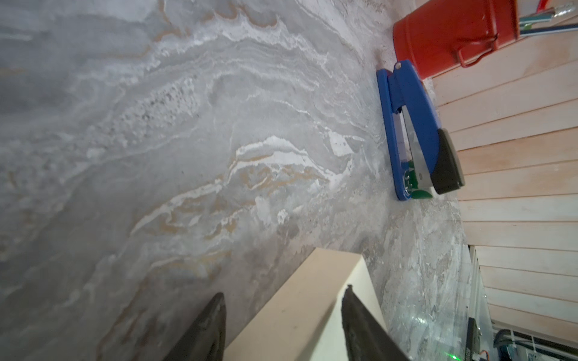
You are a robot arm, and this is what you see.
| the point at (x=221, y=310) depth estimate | 0.09 meters |
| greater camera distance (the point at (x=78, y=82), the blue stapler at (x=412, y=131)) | the blue stapler at (x=412, y=131) |
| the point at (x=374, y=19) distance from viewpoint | 0.26 meters |
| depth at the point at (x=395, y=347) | 0.06 meters |
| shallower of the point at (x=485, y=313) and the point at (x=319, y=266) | the point at (x=319, y=266) |
